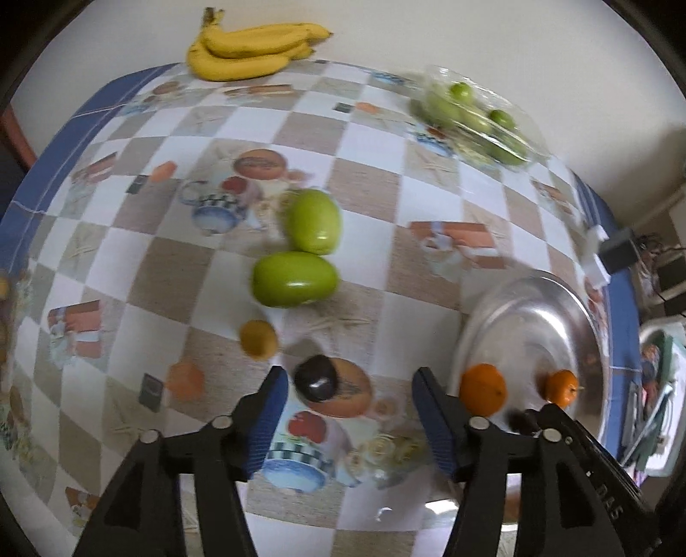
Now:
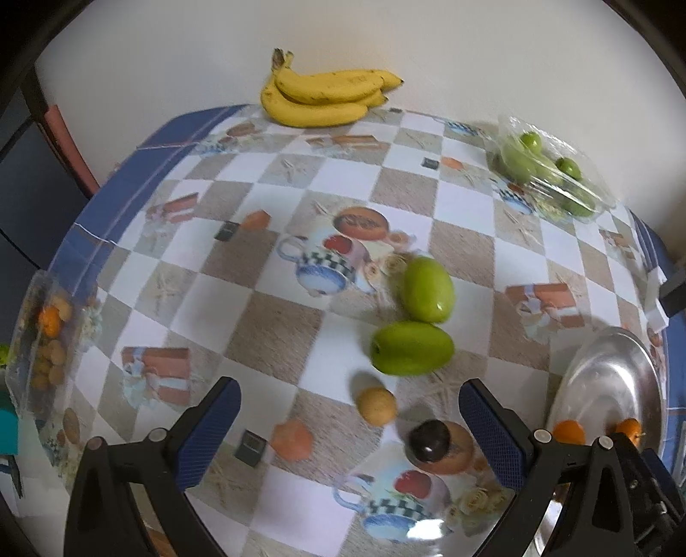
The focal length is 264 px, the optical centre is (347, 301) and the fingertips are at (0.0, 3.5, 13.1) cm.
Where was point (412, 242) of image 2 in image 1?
[309, 179]
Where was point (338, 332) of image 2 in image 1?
[226, 268]
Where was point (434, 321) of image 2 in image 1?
[317, 251]
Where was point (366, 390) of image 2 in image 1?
[247, 323]
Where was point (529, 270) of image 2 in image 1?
[440, 208]
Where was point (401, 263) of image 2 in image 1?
[294, 199]
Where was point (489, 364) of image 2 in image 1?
[387, 299]
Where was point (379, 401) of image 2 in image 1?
[259, 334]
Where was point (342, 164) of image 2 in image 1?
[251, 111]
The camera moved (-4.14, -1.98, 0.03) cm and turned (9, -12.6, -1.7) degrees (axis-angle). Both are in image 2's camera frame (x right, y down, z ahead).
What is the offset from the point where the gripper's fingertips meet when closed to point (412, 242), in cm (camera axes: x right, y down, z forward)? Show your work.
In image 1: (309, 179)
Lens distortion: too large to triangulate
Estimated depth ≈ 23.1 cm
Right of the camera ≈ 5.9 cm
Down from the camera ≈ -5.4 cm
From the fingertips = (right, down, depth) - fingertips = (5.9, -5.4, 23.1) - (0.0, 3.5, 13.1) = (5.9, -8.9, 10.0) cm
Between the fingers? no
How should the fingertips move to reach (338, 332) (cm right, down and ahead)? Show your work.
In image 1: (226, 268)
Lens distortion: too large to triangulate
Estimated depth ≈ 19.8 cm
Right of the camera = (x - centre x) · depth / focal length = (338 - 347) · 19.8 / 264 = -0.7 cm
Down from the camera = (y - centre y) · depth / focal length = (332 - 301) · 19.8 / 264 = 2.3 cm
From the fingertips = (right, down, depth) - fingertips = (-0.7, 2.3, 19.8) - (0.0, 3.5, 13.1) = (-0.7, -1.2, 6.7) cm
Between the fingers? no
